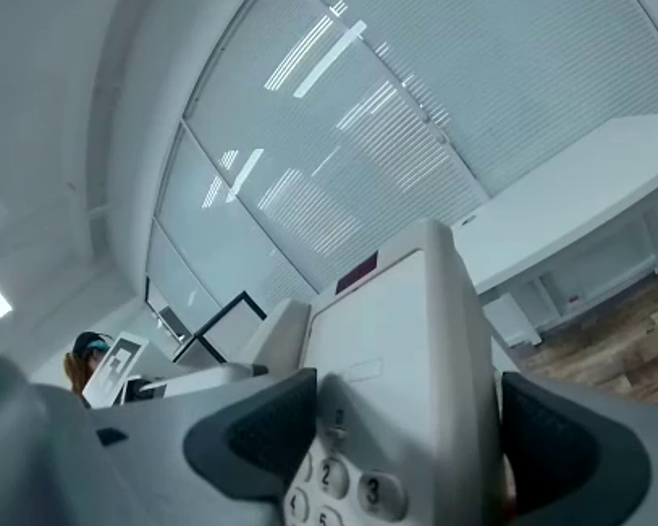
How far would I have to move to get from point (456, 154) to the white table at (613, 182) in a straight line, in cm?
62.9 cm.
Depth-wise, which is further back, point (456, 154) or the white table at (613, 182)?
Point (456, 154).
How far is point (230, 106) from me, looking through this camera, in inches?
52.1 in.
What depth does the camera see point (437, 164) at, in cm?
89.8 cm.
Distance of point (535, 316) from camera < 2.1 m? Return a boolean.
True
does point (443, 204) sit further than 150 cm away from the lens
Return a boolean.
False
